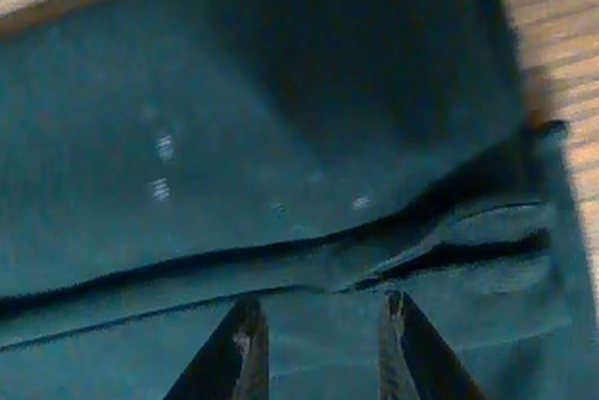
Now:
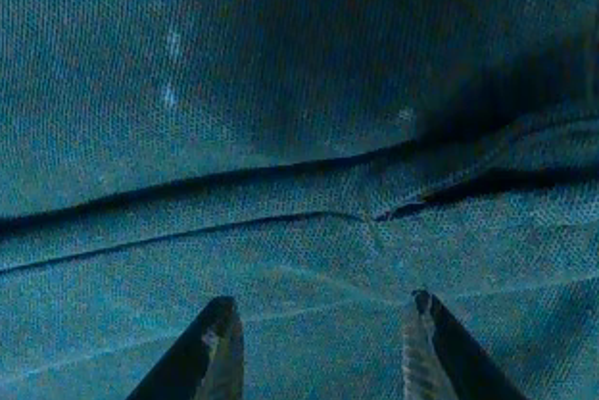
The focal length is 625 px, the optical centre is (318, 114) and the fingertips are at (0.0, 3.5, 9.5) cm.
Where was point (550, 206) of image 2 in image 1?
[488, 276]
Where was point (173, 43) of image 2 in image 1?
[164, 146]
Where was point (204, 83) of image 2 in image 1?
[190, 179]
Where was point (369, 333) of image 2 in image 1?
[342, 391]
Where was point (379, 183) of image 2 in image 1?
[342, 260]
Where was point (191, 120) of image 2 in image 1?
[179, 210]
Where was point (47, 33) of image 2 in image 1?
[55, 139]
